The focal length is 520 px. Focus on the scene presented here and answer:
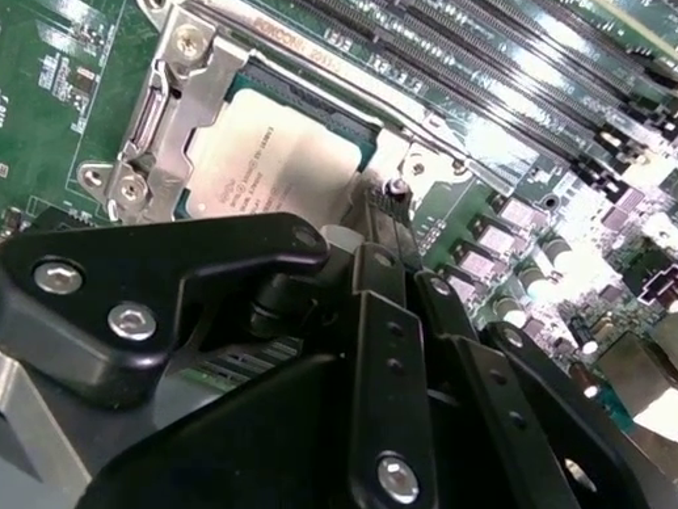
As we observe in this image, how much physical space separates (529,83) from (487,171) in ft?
0.088

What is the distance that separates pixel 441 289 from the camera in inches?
4.85

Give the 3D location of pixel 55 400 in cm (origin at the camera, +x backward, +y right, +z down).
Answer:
(-6.8, -3.8, 1.9)

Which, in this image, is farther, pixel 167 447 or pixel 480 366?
pixel 480 366

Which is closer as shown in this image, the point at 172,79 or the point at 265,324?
the point at 265,324

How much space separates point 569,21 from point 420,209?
0.063 meters

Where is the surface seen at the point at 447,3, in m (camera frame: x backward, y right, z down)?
(-0.129, 0.027, -0.063)

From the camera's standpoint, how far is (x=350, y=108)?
0.141m

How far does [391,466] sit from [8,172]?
14.7cm

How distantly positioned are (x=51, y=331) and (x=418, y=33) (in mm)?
110

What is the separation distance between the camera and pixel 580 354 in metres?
0.190

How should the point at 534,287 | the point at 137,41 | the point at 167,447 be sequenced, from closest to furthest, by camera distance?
1. the point at 167,447
2. the point at 137,41
3. the point at 534,287

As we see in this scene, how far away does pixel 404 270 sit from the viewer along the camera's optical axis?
12.6 centimetres

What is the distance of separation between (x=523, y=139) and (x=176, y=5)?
99 millimetres

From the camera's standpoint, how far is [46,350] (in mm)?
68

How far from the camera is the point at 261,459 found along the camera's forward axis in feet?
0.215

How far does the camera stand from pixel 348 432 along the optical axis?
0.068 meters

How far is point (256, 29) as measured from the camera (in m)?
0.132

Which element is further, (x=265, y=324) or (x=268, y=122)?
(x=268, y=122)

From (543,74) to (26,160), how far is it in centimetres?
14.9

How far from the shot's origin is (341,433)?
0.070m

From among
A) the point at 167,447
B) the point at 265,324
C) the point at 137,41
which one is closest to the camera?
the point at 167,447

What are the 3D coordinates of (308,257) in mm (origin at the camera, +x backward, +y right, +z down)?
(-108, -6, 1)
